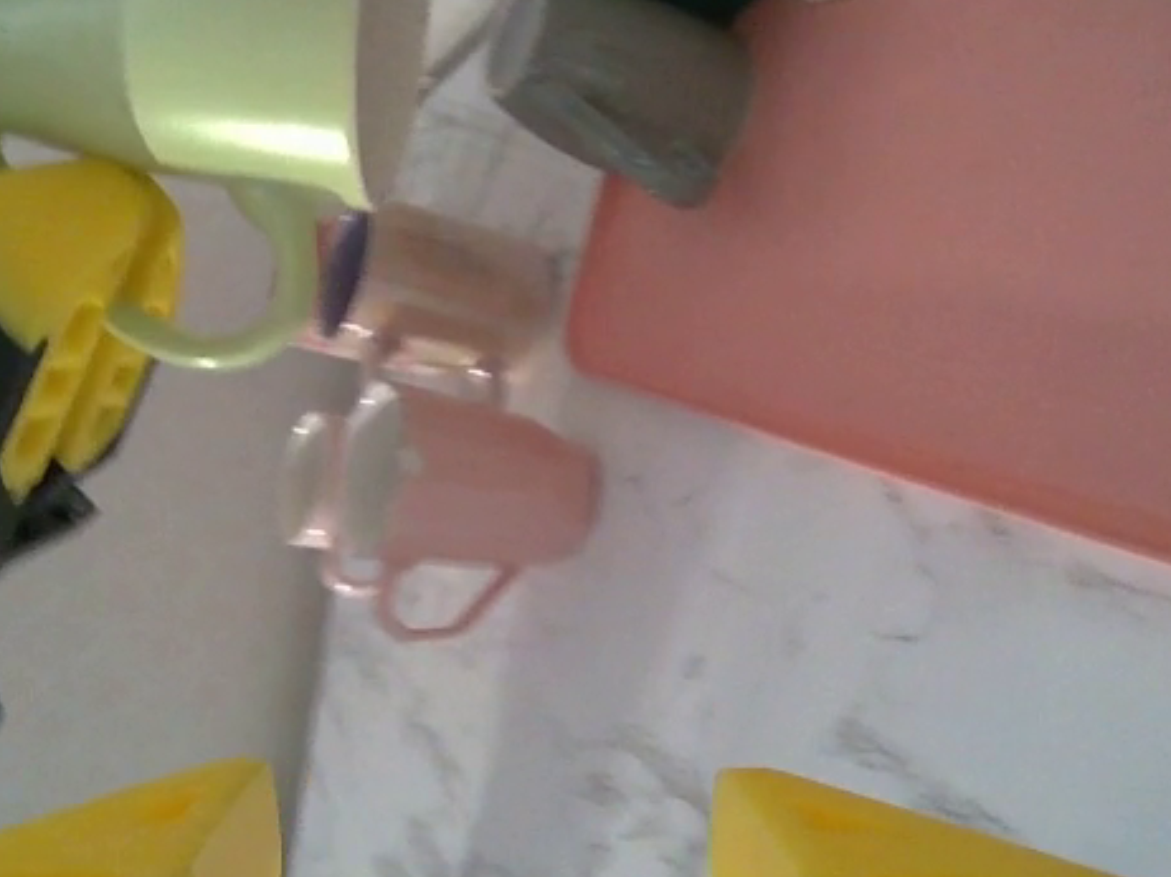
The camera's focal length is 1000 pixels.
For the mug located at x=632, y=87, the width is 0.074 m.
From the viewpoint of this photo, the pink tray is 0.316 m away.
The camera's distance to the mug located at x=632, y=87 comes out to 0.428 m.
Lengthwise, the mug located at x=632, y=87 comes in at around 0.119 m.
